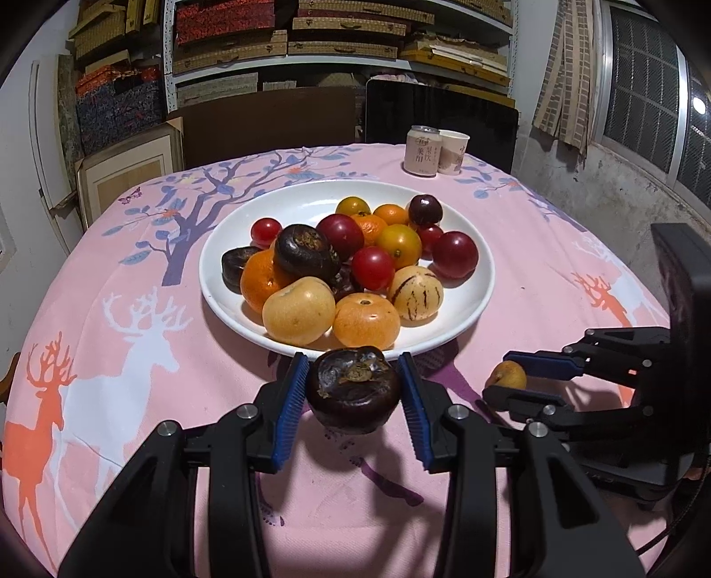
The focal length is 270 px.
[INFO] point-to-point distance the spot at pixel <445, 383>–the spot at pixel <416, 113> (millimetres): 1337
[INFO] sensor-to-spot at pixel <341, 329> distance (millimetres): 156
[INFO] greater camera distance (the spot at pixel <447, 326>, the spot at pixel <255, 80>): spot at pixel <255, 80>
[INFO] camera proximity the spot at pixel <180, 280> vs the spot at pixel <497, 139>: spot at pixel <180, 280>
